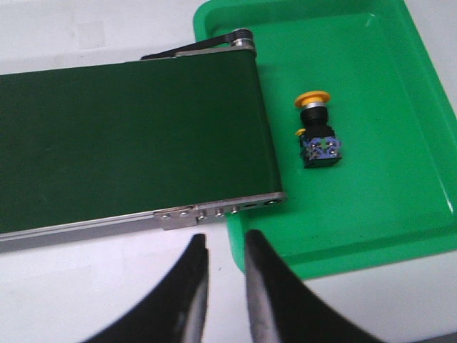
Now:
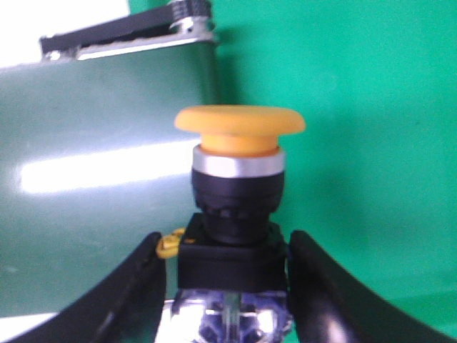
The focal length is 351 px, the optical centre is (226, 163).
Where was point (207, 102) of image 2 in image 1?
[252, 79]
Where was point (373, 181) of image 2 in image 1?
[357, 155]
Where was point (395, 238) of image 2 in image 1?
[380, 193]
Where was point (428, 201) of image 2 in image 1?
[397, 167]
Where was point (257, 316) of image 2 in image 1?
moved
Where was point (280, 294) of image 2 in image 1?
on the gripper
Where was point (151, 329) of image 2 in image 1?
on the gripper
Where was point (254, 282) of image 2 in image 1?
on the gripper
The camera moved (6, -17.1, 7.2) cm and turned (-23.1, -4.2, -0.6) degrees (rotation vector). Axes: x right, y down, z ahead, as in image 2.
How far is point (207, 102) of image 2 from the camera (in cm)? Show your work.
In image 1: (252, 79)
Lens distortion: small
Corrected for the turn = (252, 79) rotated by (23.1, 4.2, 0.6) degrees = (289, -99)
Shift in y = -99 - 102 = -201 px
Pixels from centre = -99 - 163 = -262 px
Depth = (focal length × move down - pixels from centre × move ahead) / shift = (351 × (-17.1) - (-262) × 7.2) / (-201) = (-6002.1 - (-1886.4)) / (-201) = -4115.7 / (-201) = 20.5 cm
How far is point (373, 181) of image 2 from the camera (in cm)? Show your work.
In image 1: (357, 155)
Lens distortion: small
Corrected for the turn = (357, 155) rotated by (23.1, 4.2, 0.6) degrees = (403, 3)
Shift in y = 3 - 181 = -178 px
Pixels from centre = 3 - 163 = -160 px
Depth = (focal length × move down - pixels from centre × move ahead) / shift = (351 × (-17.1) - (-160) × 7.2) / (-178) = (-6002.1 - (-1152)) / (-178) = -4850.1 / (-178) = 27.2 cm
